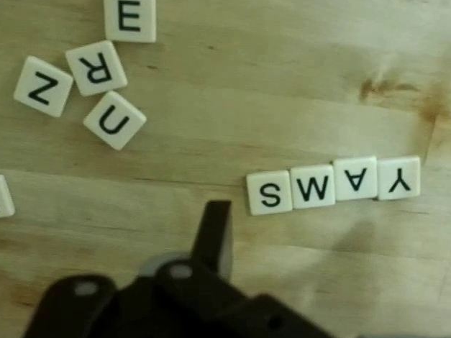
The real-world distance between the pale block at (270, 183) and the tile at (93, 60) is approximately 3.4 in.
To fit around the tile at (93, 60), the fingers should spread 0.8 in.
A gripper closing on the pale block at (270, 183) needs an opening of about 0.7 in.
Judging by eye, the pale block at (270, 183) is 9.0 in from the camera.
